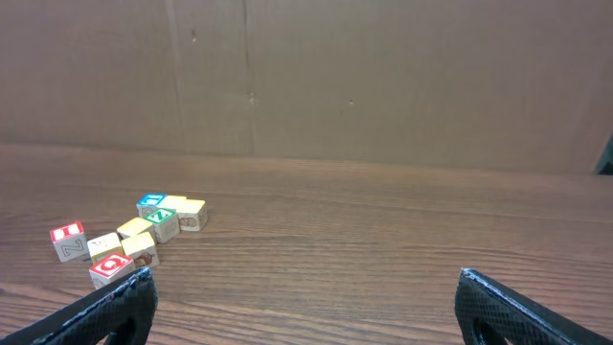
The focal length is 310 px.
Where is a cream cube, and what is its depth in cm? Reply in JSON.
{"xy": [139, 244], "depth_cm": 34.7}
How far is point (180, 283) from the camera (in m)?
0.336
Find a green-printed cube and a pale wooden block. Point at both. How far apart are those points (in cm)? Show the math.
Green-printed cube: at (165, 219), depth ~ 39.1 cm
Pale wooden block: at (69, 240), depth ~ 35.7 cm
Difference in the image plane ~ 9.9 cm
Depth difference = 39.1 - 35.7 = 3.4 cm
Distance = sqrt(difference in the image plane**2 + depth difference**2) = sqrt(9.9**2 + 3.4**2) = 10.5 cm
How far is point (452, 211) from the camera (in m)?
0.471
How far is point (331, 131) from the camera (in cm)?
61.4
